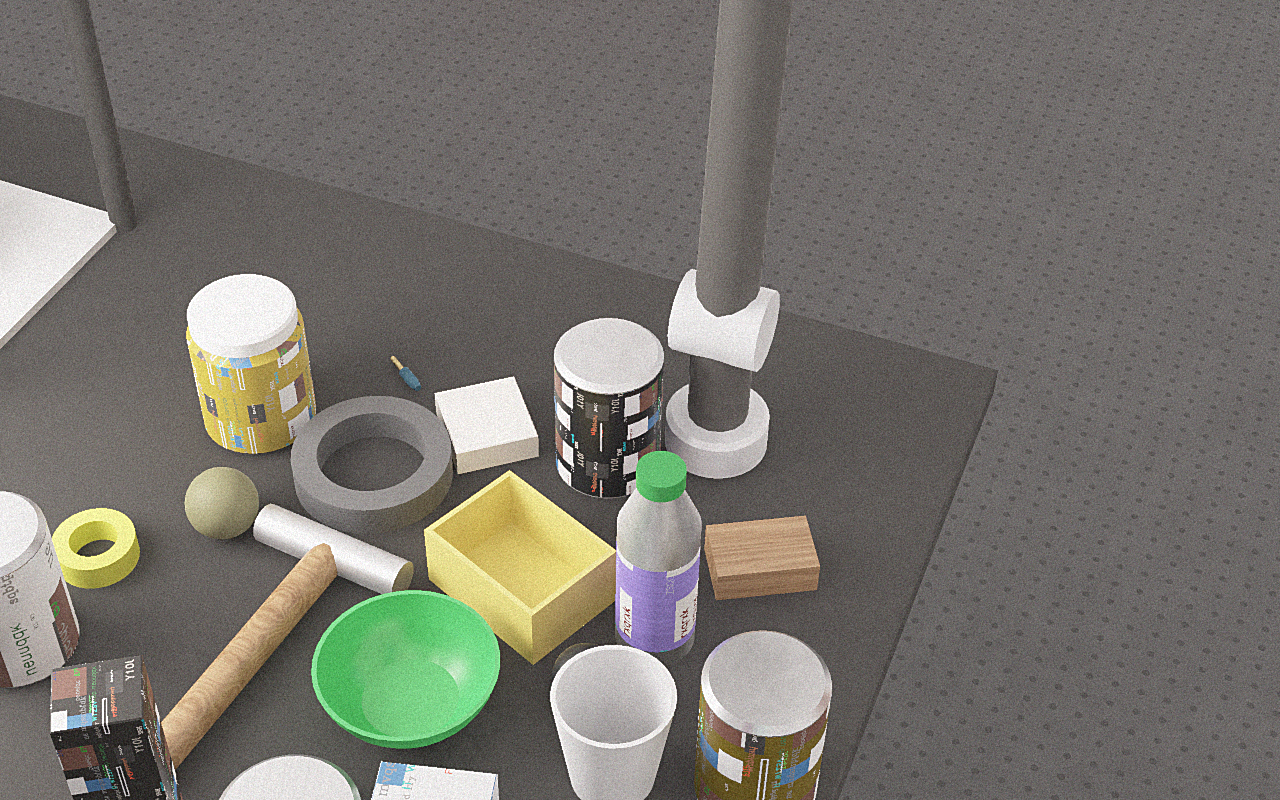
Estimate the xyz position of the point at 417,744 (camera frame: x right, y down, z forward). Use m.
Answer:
(-0.133, 0.205, 1.076)

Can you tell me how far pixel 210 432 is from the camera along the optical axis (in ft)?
4.223

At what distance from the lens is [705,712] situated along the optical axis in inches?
40.14

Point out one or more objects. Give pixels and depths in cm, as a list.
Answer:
- bowl (406, 668): 115.0 cm
- can (606, 404): 119.5 cm

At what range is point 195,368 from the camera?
1.247 metres

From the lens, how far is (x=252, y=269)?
4.704ft

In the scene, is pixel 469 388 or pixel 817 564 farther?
pixel 469 388

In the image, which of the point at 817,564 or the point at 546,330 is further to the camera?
the point at 546,330

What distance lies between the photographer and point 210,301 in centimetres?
124.1

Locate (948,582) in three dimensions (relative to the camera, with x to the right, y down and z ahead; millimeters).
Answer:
(351, 208, 2053)

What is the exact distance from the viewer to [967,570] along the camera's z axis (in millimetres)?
2066

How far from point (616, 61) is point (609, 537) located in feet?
5.488

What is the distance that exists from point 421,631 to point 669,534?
0.616 ft

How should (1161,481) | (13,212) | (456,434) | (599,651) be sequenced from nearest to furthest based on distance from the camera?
(599,651) < (456,434) < (13,212) < (1161,481)

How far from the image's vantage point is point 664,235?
2490mm

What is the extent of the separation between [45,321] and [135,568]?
0.273 metres

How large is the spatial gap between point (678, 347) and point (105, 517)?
403mm

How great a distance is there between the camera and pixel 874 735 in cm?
190.1
